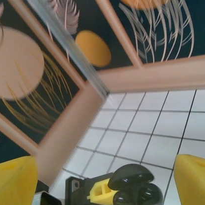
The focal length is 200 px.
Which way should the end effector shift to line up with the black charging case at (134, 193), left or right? right
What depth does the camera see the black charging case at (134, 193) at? 19.0 cm
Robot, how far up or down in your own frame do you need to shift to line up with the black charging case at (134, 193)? 10.0 cm down
